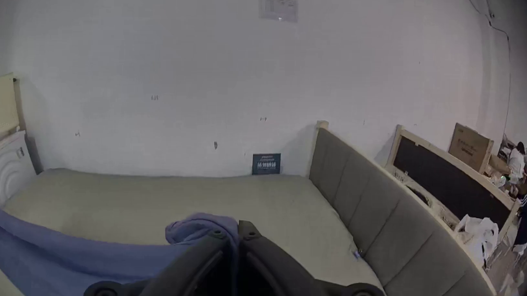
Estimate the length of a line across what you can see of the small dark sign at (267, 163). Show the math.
True size ≈ 17.4 cm
Endpoints: (252, 164), (280, 163)
Apparent size = √((280 − 252)² + (164 − 163)²) = 28 px
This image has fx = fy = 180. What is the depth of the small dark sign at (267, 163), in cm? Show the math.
Distance = focal length × true size / apparent size = 180 × 17.4 / 28 = 111.9 cm
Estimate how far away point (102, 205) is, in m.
0.739
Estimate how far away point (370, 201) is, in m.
0.519
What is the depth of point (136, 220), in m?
0.686
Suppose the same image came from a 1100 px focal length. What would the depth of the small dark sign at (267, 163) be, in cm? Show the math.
Distance = focal length × true size / apparent size = 1100 × 17.4 / 28 = 683.6 cm
